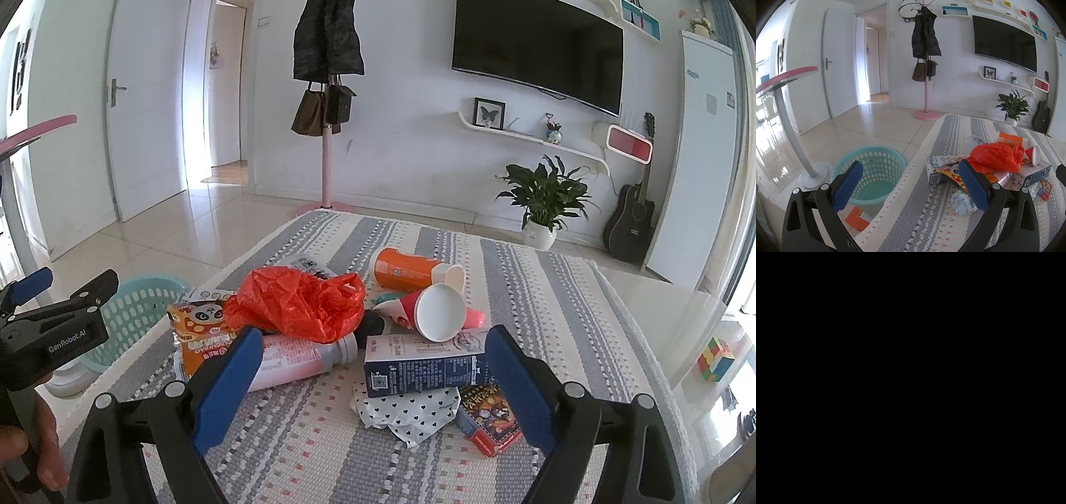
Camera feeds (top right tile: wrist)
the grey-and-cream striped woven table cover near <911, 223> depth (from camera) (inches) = 6.1
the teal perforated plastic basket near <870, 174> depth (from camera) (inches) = 20.0
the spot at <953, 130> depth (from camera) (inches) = 17.2
